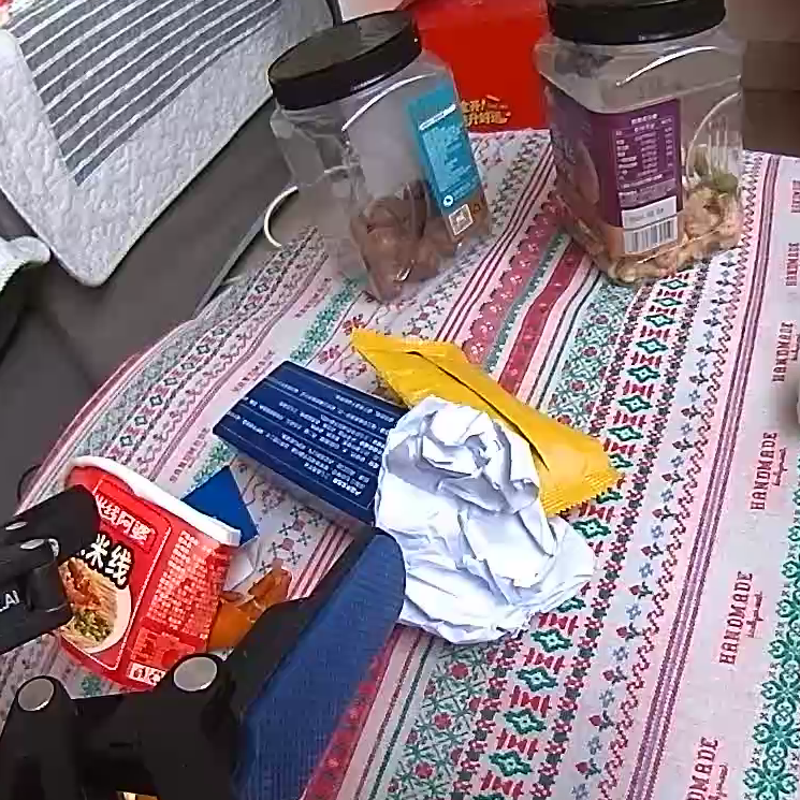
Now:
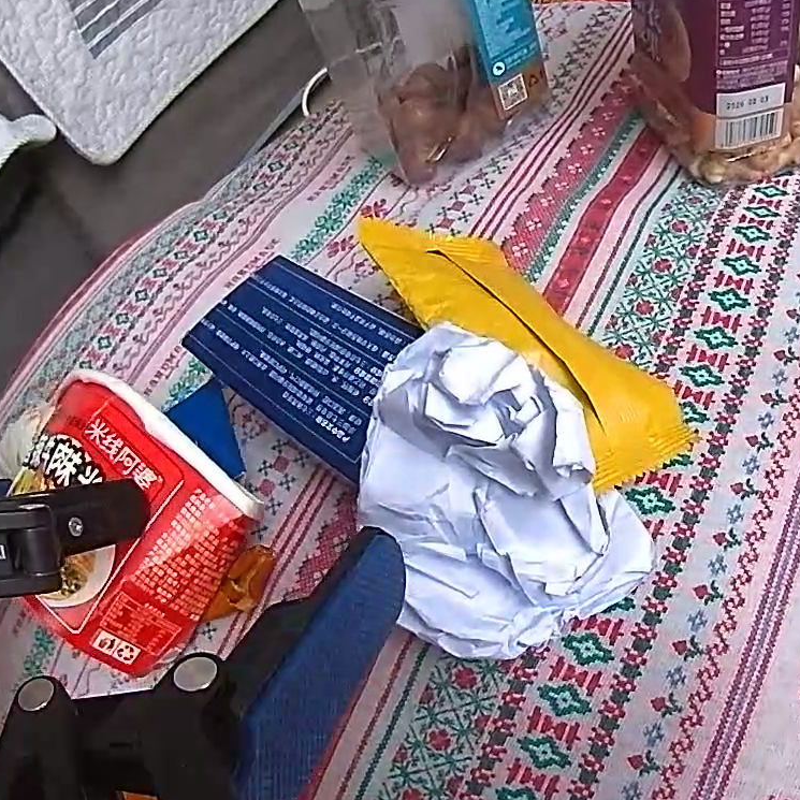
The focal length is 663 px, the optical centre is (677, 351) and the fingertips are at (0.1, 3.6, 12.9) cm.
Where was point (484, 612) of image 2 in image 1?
[471, 608]
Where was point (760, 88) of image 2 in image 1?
[656, 202]
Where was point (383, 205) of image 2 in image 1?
[361, 319]
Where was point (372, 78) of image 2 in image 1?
[340, 206]
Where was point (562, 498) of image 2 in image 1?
[520, 510]
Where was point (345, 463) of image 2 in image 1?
[359, 510]
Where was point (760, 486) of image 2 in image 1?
[675, 510]
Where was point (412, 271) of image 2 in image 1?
[395, 367]
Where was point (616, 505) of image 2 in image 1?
[565, 530]
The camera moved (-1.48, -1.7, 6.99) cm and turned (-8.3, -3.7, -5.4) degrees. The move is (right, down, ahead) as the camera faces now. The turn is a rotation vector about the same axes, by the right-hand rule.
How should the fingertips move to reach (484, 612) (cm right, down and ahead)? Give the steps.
Same point in image 1: (471, 608)
Lens distortion: noticeable, but triangulation still works here
With the camera's turn undone = (471, 608) rotated by (8.3, 3.7, 5.4) degrees = (507, 482)
Disparity in y = 482 - 612 = -130 px
Pixels from centre = 482 - 351 = 131 px
Depth = (focal length * move down - pixels from centre * move ahead) / disparity = (663 * (-1.7) - 131 * 6.99) / (-130) = (-1127.1 - 915.69) / (-130) = -2042.79 / (-130) = 15.7 cm
Right of the camera ≈ -5.0 cm
Down from the camera ≈ 6.8 cm
Offset = (right, down, depth) - fingertips = (-5.0, 6.8, 15.7) - (0.1, 3.6, 12.9) = (-5.1, 3.2, 2.8) cm
Between the fingers? no
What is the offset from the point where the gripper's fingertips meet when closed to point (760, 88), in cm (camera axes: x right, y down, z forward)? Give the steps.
Same point in image 1: (656, 202)
Lens distortion: too large to triangulate
Estimated depth ≈ 26.3 cm
Right of the camera ≈ 3.5 cm
Down from the camera ≈ -11.1 cm
Offset = (right, down, depth) - fingertips = (3.5, -11.1, 26.3) - (0.1, 3.6, 12.9) = (3.4, -14.7, 13.4) cm
Between the fingers? no
